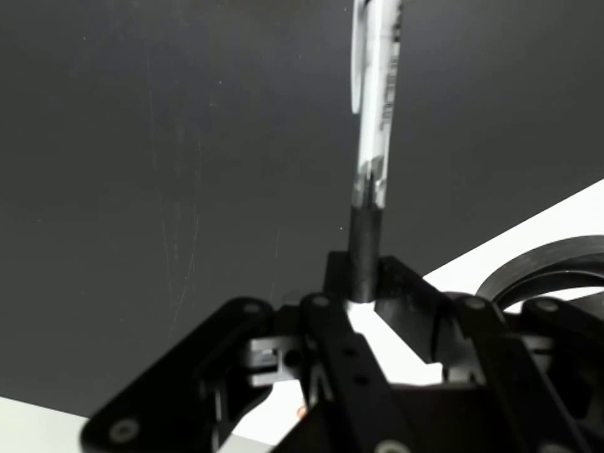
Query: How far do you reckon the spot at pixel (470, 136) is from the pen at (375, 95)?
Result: ~268 millimetres
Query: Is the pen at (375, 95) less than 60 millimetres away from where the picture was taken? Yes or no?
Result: No
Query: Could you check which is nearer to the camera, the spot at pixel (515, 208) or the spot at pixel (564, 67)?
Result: The spot at pixel (564, 67)
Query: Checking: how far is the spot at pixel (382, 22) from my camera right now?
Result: ~133 millimetres
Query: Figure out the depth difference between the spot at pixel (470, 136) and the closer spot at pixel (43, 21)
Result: ~101 millimetres
